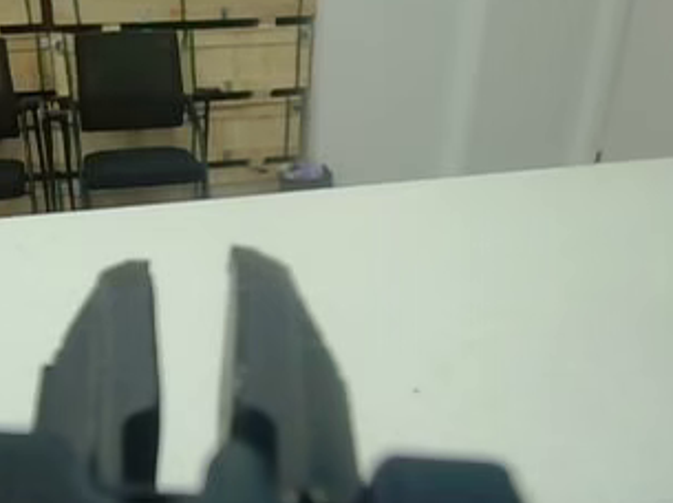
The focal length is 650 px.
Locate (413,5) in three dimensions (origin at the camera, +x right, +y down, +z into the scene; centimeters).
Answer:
(26.3, -89.5, 263.8)

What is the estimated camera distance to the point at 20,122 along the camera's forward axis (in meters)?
2.343

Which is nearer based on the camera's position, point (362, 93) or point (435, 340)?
point (435, 340)

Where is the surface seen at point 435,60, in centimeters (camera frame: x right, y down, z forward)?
(35.2, -70.7, 269.2)

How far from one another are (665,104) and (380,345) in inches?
96.16

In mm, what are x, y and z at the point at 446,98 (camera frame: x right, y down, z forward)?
(401, -576, 2732)

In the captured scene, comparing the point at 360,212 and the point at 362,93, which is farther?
the point at 362,93

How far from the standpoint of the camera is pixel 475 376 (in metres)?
0.370

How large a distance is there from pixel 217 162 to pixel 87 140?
1.827ft

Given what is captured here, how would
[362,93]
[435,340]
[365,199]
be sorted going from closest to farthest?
[435,340], [365,199], [362,93]

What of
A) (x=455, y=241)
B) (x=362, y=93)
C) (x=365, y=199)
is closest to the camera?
(x=455, y=241)

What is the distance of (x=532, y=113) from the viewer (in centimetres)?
272.6

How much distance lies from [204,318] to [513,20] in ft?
8.052

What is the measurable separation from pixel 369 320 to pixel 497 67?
2401 mm

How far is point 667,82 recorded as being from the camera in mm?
2531

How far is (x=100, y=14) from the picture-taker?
250.6 cm

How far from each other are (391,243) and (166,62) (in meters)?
2.087

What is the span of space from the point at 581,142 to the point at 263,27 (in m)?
1.284

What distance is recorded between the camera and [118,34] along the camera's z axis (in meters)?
2.349

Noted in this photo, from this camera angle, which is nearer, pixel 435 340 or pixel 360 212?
pixel 435 340

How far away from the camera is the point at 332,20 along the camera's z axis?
8.760ft

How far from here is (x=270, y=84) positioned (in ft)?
9.123

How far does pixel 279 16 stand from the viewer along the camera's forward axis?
274.4 cm
